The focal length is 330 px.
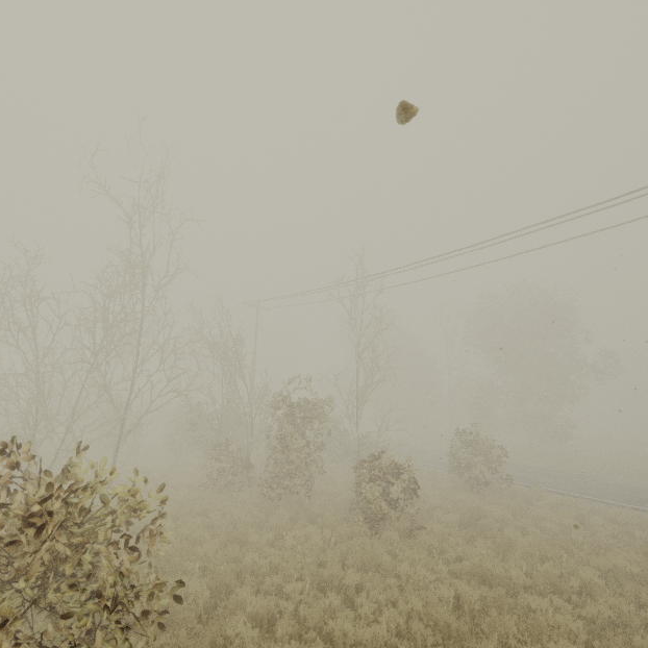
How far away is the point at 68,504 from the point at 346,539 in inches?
359

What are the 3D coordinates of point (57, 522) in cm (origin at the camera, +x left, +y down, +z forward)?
(267, 201, 333)

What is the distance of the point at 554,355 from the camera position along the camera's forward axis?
30737 millimetres

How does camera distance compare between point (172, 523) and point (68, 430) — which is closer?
point (172, 523)

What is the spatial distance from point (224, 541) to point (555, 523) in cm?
1221

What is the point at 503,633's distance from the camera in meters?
6.51

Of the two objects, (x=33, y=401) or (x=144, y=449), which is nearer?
(x=33, y=401)

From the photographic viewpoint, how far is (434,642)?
6034mm

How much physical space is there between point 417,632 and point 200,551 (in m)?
5.58

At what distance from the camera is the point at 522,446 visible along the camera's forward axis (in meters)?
32.6

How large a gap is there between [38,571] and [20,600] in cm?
98

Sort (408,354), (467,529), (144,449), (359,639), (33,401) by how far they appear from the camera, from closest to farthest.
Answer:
(359,639) < (467,529) < (33,401) < (144,449) < (408,354)

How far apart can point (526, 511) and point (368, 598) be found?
346 inches

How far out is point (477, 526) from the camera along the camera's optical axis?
38.4 feet

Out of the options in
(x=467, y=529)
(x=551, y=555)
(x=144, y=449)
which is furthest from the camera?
(x=144, y=449)

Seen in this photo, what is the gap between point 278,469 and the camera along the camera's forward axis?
1345 cm

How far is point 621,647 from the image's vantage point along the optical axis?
5.91 metres

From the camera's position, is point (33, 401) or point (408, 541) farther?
point (33, 401)

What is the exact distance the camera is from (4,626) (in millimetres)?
3117

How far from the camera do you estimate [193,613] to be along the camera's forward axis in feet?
20.3

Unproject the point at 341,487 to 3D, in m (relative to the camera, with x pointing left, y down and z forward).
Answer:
(-0.79, 7.59, 15.35)

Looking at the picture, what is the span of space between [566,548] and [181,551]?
11676mm

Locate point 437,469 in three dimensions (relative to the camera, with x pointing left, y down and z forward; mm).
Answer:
(-7449, 9696, 21991)
